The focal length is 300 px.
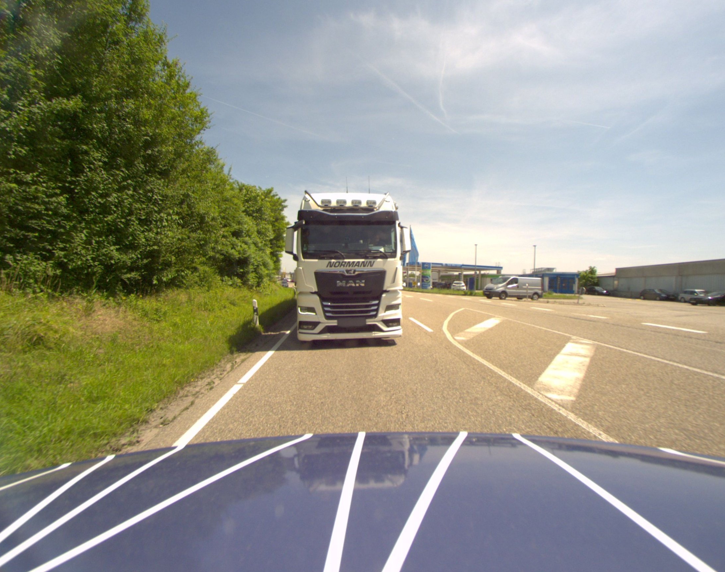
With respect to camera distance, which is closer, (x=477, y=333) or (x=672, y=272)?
(x=477, y=333)

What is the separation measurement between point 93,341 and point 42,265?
2.63m

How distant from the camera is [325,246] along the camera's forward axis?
25.7 ft

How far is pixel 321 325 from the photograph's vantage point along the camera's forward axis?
6.56 meters

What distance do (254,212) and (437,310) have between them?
1637 centimetres

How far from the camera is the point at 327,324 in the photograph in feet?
21.5

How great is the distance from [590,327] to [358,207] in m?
7.92

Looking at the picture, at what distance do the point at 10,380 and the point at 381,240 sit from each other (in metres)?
7.75

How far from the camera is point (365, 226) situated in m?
6.60

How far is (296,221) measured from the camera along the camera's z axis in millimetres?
6635

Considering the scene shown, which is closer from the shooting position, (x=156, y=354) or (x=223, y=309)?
(x=156, y=354)

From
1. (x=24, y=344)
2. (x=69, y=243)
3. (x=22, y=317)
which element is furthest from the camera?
(x=69, y=243)

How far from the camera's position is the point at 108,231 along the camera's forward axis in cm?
790

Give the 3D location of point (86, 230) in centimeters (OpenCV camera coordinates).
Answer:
(-672, -136, 732)

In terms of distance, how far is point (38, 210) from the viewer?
6275 millimetres

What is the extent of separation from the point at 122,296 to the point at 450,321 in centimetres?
1027

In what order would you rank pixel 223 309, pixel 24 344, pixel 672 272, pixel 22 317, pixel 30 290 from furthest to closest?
pixel 672 272 > pixel 223 309 > pixel 30 290 > pixel 22 317 > pixel 24 344

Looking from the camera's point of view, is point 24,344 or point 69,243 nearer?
point 24,344

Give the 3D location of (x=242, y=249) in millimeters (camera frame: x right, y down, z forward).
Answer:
(-7738, -2392, 19331)

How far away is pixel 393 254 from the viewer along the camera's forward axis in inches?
324

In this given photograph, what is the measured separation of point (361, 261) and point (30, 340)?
630 centimetres

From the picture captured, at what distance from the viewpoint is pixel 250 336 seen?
8.72m

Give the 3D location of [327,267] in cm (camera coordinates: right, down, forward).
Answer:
(-77, -42, 658)
